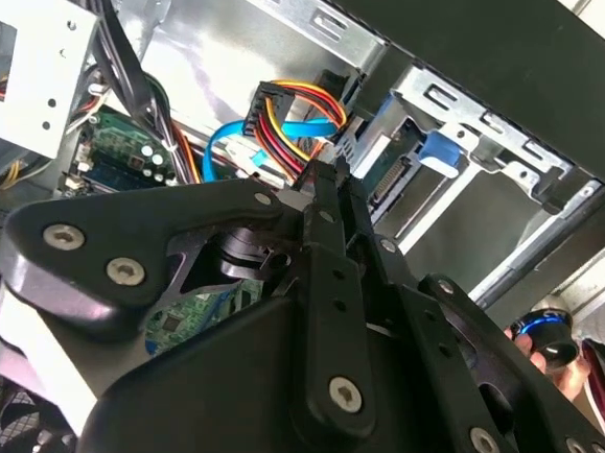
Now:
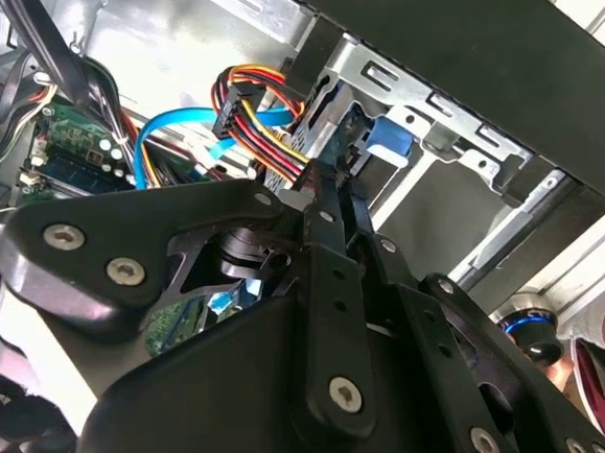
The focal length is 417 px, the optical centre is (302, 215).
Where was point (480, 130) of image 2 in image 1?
[526, 145]
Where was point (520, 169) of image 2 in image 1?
[560, 179]
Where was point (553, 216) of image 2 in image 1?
[589, 222]
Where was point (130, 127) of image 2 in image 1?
[179, 136]
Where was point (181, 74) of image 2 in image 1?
[220, 84]
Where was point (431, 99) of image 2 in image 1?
[484, 117]
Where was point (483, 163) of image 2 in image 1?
[524, 173]
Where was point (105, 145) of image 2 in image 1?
[146, 151]
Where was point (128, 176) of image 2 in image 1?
[167, 181]
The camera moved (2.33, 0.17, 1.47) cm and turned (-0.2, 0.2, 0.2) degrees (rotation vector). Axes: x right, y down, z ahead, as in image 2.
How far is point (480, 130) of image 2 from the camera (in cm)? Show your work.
Match in image 1: (526, 145)
Lens distortion: small
Without the rotation = (526, 145) rotated by (0.2, -0.2, -0.2) degrees = (524, 143)
Parallax in x = 524 - 480 = 44 px
Pixels from centre = 524 - 302 = 222 px
Depth = (focal length * move right - pixels from centre * move ahead) / parallax = (417 * 2.33 - 222 * 1.47) / 44 = (971.61 - 326.34) / 44 = 645.27 / 44 = 14.7 cm
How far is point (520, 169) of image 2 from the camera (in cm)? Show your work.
Match in image 1: (560, 179)
Lens distortion: small
Without the rotation = (560, 179) rotated by (0.2, -0.2, -0.2) degrees = (558, 177)
Parallax in x = 558 - 520 = 38 px
Pixels from centre = 558 - 302 = 256 px
Depth = (focal length * move right - pixels from centre * move ahead) / parallax = (417 * 2.33 - 256 * 1.47) / 38 = (971.61 - 376.32) / 38 = 595.29 / 38 = 15.7 cm
